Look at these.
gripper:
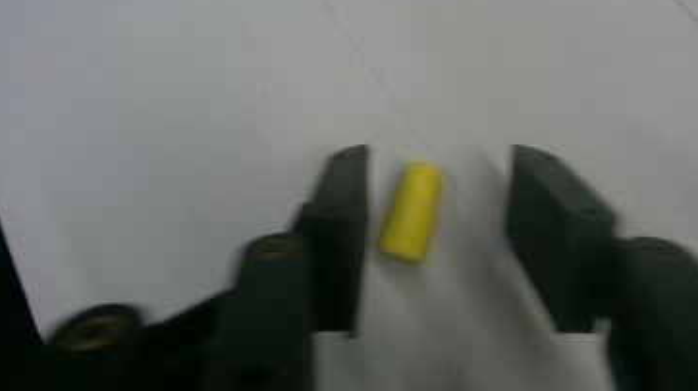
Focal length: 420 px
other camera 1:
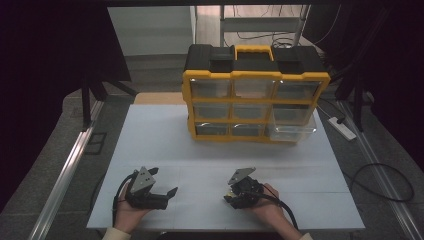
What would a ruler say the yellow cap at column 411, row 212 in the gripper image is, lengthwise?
25 millimetres
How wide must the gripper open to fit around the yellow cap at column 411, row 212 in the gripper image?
11 millimetres
